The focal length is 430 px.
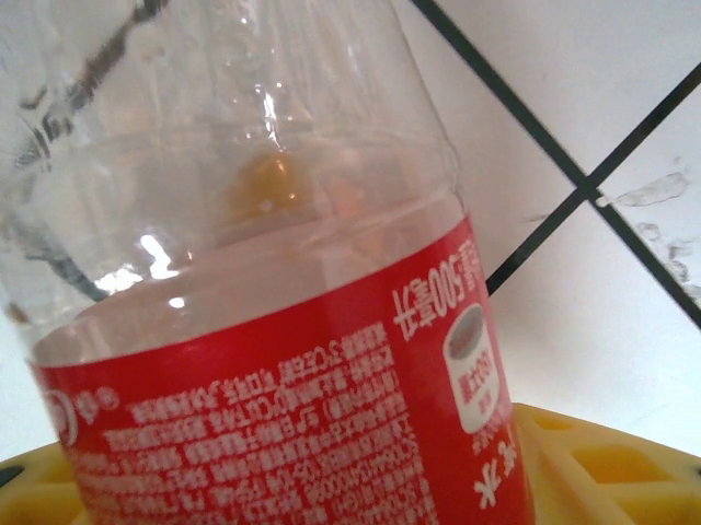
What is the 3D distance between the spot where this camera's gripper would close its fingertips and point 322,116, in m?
0.067

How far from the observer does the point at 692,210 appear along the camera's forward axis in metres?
0.110

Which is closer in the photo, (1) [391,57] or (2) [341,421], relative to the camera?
(2) [341,421]

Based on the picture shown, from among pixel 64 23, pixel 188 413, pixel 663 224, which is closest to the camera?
pixel 188 413

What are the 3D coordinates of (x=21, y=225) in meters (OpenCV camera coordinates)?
(-0.072, -0.009, 0.095)

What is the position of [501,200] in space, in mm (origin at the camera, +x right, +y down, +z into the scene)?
(37, -16, 105)

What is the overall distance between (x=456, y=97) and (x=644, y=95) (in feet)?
0.153

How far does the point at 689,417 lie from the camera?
0.400 feet

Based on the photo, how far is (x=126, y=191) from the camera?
9.1 cm

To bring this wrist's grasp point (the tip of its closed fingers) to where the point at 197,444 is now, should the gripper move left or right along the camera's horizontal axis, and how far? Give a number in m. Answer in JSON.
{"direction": "left", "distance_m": 0.018}

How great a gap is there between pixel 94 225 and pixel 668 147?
136 millimetres

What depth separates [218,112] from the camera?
0.094 m

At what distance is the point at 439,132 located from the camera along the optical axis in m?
0.100

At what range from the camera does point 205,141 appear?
93 millimetres

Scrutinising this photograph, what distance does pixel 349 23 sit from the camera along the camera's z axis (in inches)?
3.71

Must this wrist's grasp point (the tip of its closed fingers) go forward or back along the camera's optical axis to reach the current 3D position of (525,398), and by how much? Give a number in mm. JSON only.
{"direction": "forward", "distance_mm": 22}

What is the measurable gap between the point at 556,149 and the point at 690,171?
0.036 meters

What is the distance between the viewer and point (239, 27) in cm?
9.2

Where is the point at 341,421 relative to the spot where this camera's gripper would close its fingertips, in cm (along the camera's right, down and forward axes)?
(-0.2, -1.6, -4.5)

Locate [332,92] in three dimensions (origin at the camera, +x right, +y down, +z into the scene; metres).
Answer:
(-0.004, -0.038, 0.096)

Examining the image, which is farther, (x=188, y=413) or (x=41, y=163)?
(x=41, y=163)

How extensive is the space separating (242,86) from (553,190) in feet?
0.253

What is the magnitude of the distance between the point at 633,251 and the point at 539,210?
0.029 meters

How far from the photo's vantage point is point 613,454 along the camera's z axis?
0.232ft

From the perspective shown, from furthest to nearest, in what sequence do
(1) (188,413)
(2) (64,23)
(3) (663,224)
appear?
(3) (663,224)
(2) (64,23)
(1) (188,413)
